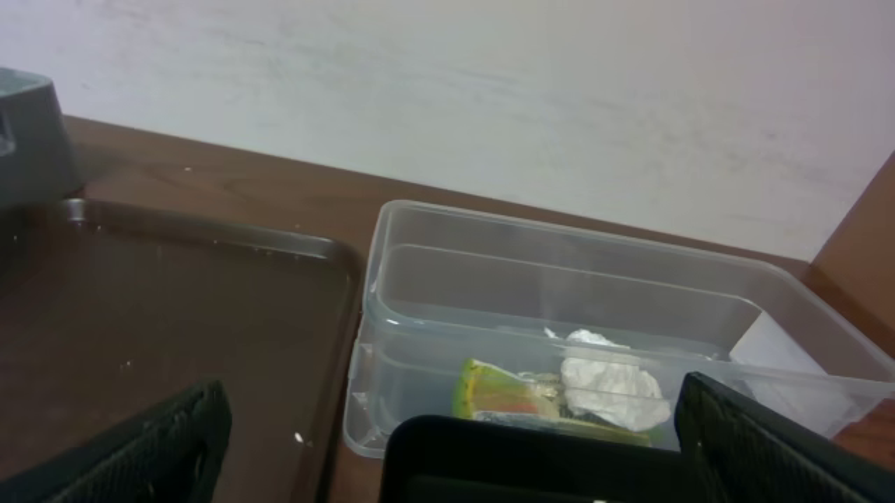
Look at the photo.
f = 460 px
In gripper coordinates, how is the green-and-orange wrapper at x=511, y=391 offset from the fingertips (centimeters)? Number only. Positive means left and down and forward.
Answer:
[-4.2, 13.1, 15.3]
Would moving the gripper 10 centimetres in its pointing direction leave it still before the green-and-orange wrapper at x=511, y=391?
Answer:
Yep.
